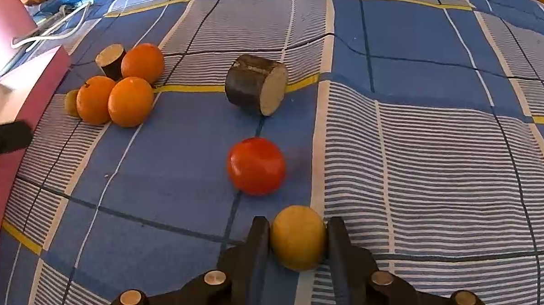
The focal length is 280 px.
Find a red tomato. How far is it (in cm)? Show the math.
Location: (256, 163)
Opposite edges: (227, 166), (285, 166)
Size in pixels = 285 - 227 = 58 px
Physical size ≈ 2.9 cm
Depth = focal length × physical size / size in pixels = 280 × 2.9 / 58 = 14.0 cm
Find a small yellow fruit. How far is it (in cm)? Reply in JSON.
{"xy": [299, 229], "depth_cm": 11.0}
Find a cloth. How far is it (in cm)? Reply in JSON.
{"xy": [446, 114], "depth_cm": 17.0}
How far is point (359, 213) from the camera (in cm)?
13.0
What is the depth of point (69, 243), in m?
0.128
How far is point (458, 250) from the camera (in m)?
0.116
